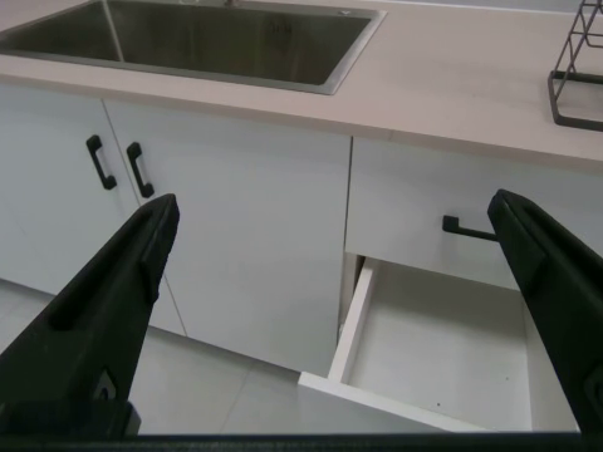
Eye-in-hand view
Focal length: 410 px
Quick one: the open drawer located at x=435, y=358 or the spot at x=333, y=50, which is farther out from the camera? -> The spot at x=333, y=50, by depth.
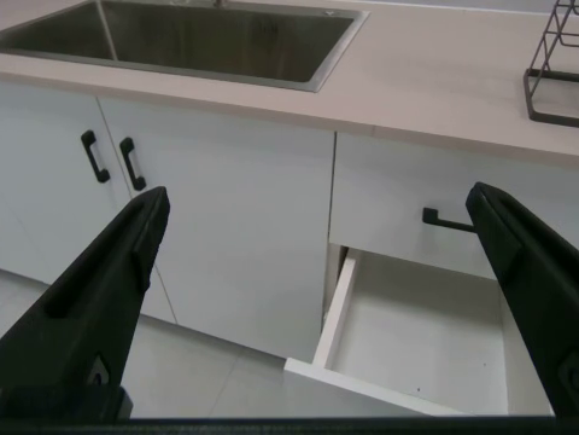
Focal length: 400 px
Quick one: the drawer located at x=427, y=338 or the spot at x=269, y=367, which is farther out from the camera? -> The spot at x=269, y=367, by depth.
